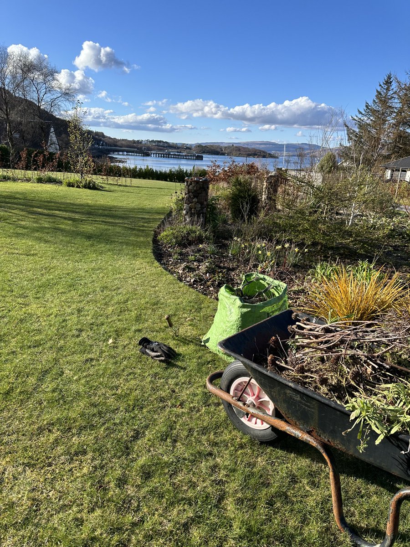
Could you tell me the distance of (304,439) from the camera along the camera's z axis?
5.18 ft

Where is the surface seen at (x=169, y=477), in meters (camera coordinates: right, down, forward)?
(-0.21, 1.20, 1.86)

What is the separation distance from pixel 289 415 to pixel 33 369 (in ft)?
6.99

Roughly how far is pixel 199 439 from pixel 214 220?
5.60 metres

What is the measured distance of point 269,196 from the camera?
327 inches

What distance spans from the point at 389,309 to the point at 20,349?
125 inches

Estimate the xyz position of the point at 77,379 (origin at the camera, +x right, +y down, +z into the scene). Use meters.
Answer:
(-1.05, 0.88, 2.61)

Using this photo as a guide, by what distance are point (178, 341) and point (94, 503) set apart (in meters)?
1.67

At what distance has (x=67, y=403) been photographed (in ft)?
7.70

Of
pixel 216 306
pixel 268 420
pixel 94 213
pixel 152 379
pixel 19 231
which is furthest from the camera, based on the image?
pixel 94 213

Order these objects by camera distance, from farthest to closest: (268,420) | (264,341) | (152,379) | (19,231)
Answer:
(19,231)
(152,379)
(264,341)
(268,420)

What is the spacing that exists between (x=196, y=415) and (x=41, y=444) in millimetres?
1033

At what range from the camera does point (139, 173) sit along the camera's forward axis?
22734 mm

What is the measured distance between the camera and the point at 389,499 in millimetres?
1813

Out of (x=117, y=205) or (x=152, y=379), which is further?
(x=117, y=205)

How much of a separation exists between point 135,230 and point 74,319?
4.36m

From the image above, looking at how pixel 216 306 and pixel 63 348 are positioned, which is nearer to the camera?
pixel 63 348

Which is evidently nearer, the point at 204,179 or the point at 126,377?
the point at 126,377

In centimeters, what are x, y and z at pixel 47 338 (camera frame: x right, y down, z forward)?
(-155, 64, 311)

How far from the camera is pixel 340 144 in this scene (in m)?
9.88

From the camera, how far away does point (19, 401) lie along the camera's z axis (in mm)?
2334

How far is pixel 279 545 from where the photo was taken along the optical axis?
5.16 ft

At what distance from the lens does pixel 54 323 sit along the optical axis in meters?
3.38
